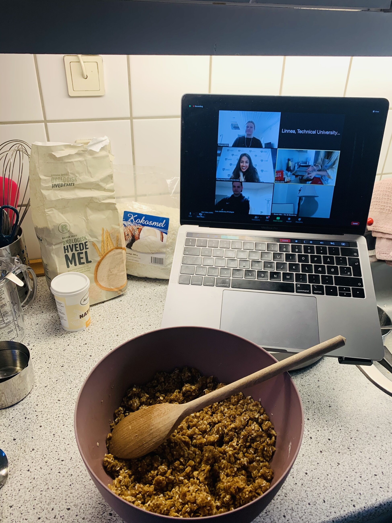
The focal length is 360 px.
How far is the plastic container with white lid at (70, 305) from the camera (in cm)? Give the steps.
Edges: (70, 272), (71, 332)
Actual size across the line of sight ~ 11.6 cm
Size in pixels = sqrt((71 - 70)**2 + (332 - 272)**2) = 60 px
Depth = focal length * actual size / size in pixels = 360 * 11.6 / 60 = 69.6 cm
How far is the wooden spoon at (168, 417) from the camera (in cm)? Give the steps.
Edges: (117, 457), (339, 335)
Actual size across the line of sight ~ 30.8 cm
Size in pixels = sqrt((339 - 117)**2 + (457 - 335)**2) = 253 px
Depth = focal length * actual size / size in pixels = 360 * 30.8 / 253 = 43.8 cm
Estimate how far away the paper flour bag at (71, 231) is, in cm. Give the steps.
Edges: (66, 143), (90, 305)
Actual size across the line of sight ~ 33.4 cm
Size in pixels = sqrt((90 - 66)**2 + (305 - 143)**2) = 164 px
Depth = focal length * actual size / size in pixels = 360 * 33.4 / 164 = 73.3 cm
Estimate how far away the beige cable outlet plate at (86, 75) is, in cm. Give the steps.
Edges: (84, 55), (84, 96)
Actual size across the line of sight ~ 9.3 cm
Size in pixels = 96 - 55 = 41 px
Depth = focal length * actual size / size in pixels = 360 * 9.3 / 41 = 81.7 cm
